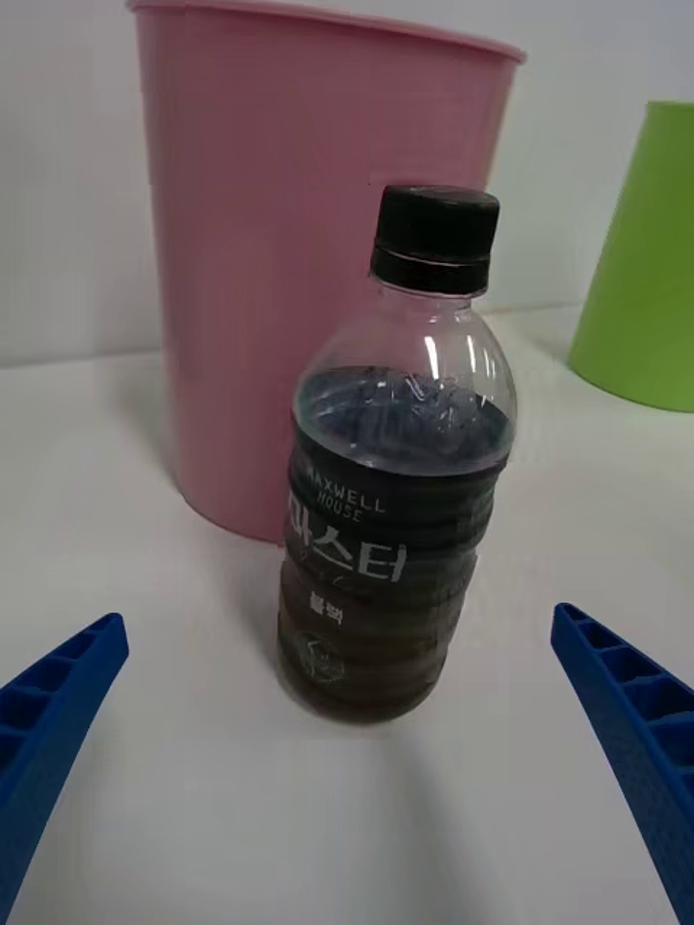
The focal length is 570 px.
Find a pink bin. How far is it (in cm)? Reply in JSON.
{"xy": [310, 246], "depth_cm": 21.3}
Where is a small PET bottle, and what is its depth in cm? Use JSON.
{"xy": [392, 463], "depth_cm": 15.0}
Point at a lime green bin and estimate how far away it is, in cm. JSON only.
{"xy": [644, 260], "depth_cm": 45.8}
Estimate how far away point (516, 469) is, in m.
0.39
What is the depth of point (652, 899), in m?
0.17
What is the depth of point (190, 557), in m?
0.29
